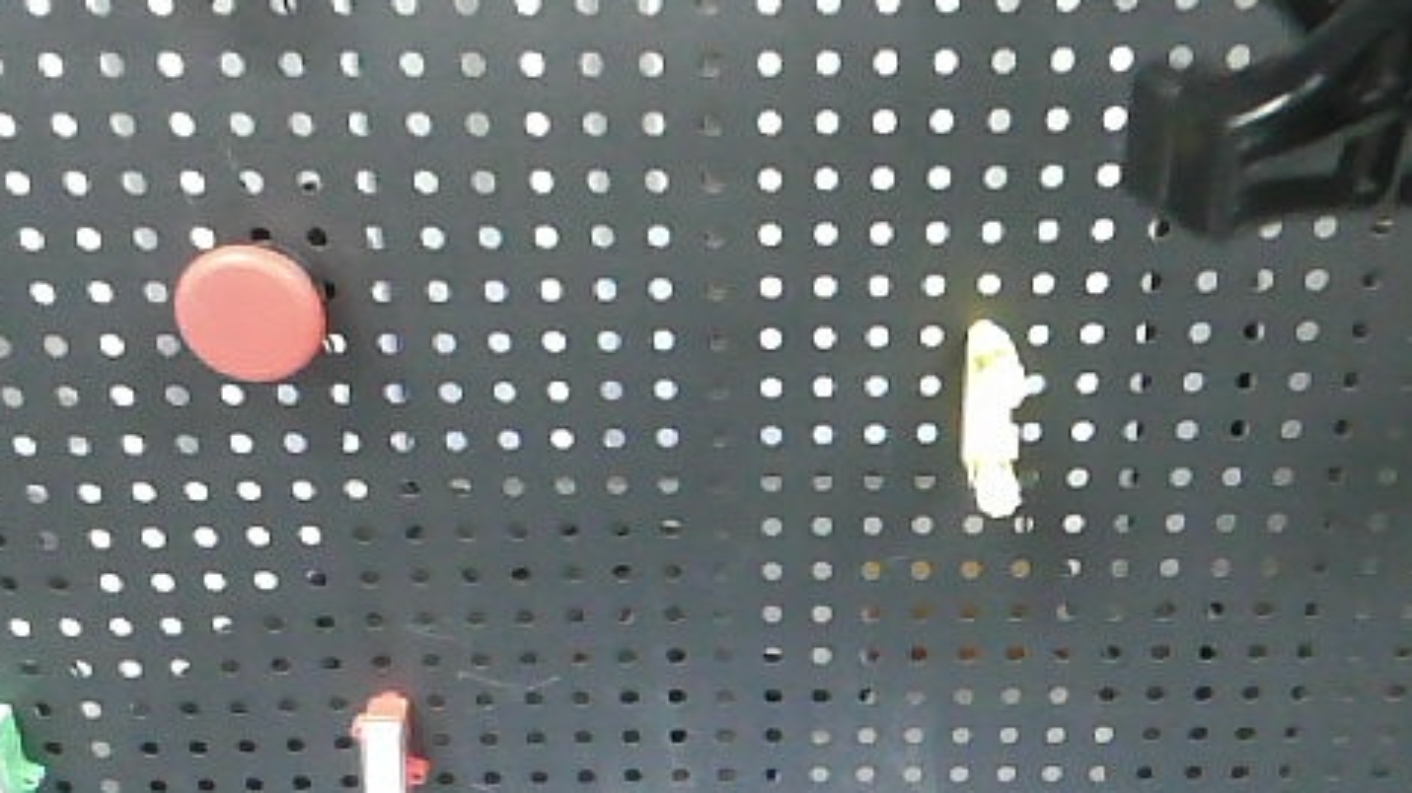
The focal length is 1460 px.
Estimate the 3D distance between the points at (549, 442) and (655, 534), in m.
0.045
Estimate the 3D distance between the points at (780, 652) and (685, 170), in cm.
15.9
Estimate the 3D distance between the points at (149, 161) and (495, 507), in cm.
13.7
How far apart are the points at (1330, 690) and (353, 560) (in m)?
0.320
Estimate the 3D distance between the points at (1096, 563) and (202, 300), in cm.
27.4
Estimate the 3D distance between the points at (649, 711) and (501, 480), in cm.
9.5
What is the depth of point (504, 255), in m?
0.412
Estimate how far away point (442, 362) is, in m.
0.425
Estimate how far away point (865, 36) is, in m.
0.388
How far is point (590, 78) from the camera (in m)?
0.392
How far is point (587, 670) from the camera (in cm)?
47.5
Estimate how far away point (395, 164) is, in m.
0.400
